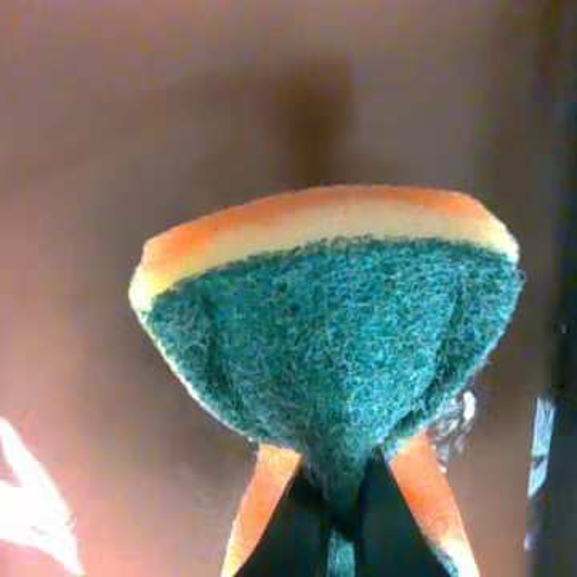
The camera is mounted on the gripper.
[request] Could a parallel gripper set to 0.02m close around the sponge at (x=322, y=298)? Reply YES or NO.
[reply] NO.
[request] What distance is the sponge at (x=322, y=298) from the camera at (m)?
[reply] Roughly 0.068m.
